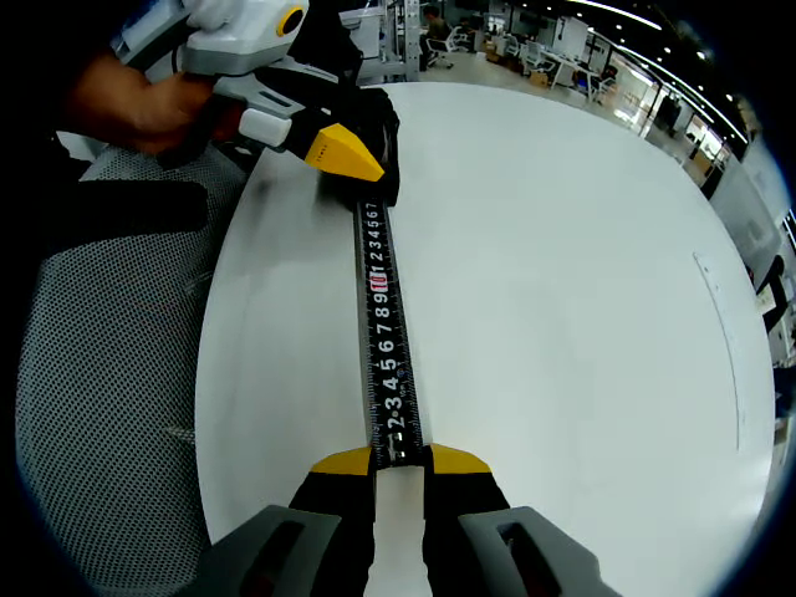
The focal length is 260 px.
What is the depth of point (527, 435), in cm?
12.6
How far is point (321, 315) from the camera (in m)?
0.158
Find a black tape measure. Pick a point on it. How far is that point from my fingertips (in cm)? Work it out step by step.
Where the fingertips would meet: at (408, 436), depth ≈ 12.5 cm
Black tape measure: at (396, 435), depth ≈ 11.1 cm
Ahead = object depth - fingertip depth = 11.1 - 12.5 = -1.4 cm
Right of the fingertips ≈ -0.6 cm
Down from the fingertips ≈ -0.7 cm
Straight-line distance = √(ahead² + right² + down²) = √((-1.4)² + (-0.6)² + (-0.7)²) = 1.7 cm
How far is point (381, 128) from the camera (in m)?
0.159
